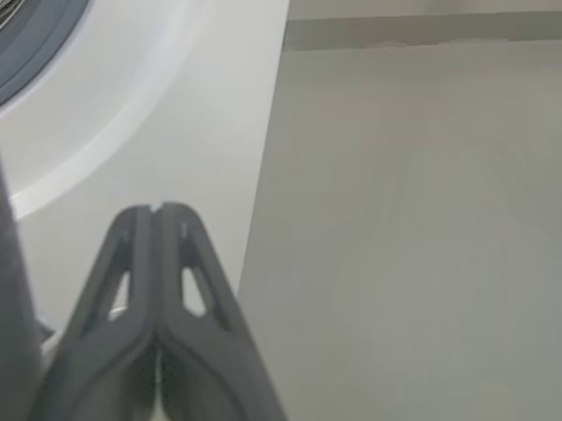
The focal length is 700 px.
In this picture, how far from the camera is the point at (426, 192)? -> 104 cm
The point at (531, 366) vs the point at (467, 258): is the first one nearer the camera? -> yes
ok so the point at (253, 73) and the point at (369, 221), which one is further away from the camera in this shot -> the point at (369, 221)
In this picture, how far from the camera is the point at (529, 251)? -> 97 cm
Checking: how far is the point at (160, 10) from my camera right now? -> 45 cm
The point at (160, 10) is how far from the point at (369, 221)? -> 56 cm
